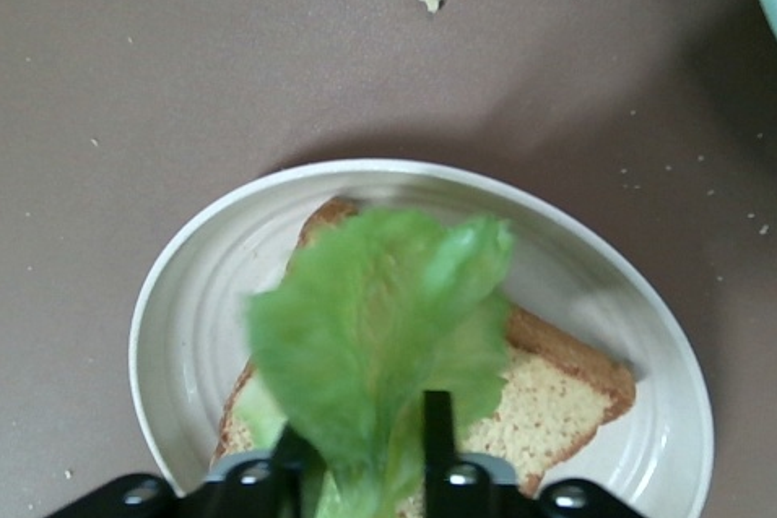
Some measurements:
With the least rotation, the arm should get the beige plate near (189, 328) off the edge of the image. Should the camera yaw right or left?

right

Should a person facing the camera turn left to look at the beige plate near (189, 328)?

no

